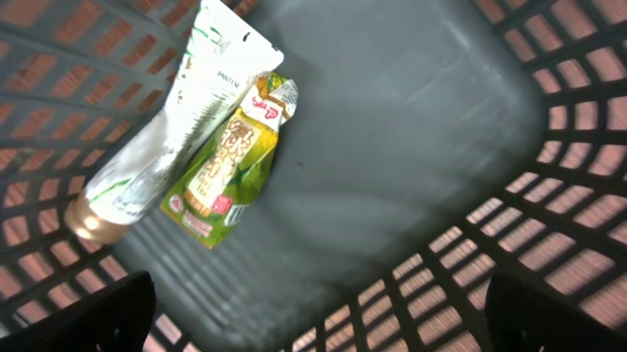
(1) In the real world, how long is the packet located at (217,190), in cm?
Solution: Best guess, 13.7cm.
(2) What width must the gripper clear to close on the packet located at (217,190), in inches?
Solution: That'd be about 2.0in.
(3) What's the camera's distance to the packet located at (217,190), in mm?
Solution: Maybe 226mm.
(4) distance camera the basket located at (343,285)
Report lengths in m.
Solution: About 0.282m.
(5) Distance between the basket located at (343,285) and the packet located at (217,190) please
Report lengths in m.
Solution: Roughly 0.140m.
